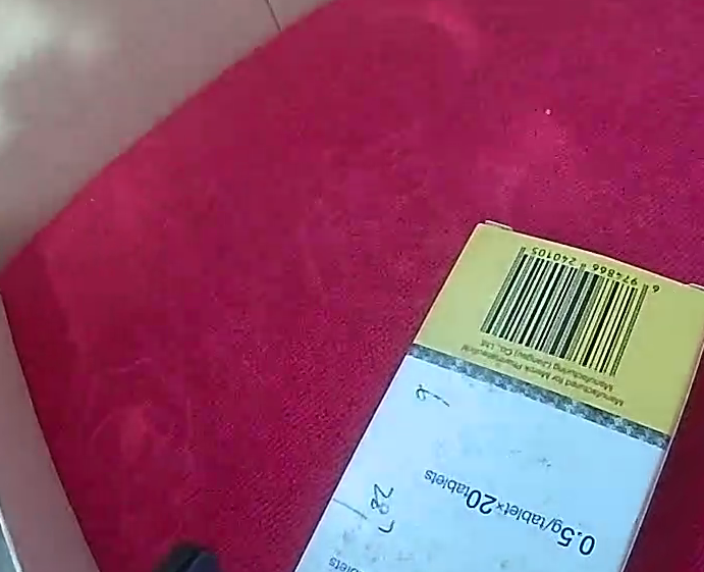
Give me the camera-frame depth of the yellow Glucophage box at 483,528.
About 0.10 m.
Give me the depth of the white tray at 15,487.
About 0.13 m.
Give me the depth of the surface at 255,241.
About 0.19 m.
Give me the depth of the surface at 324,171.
About 0.20 m.
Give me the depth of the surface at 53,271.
About 0.22 m.
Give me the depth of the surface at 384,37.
About 0.23 m.
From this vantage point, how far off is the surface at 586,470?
About 0.10 m.
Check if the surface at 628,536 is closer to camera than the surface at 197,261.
Yes.
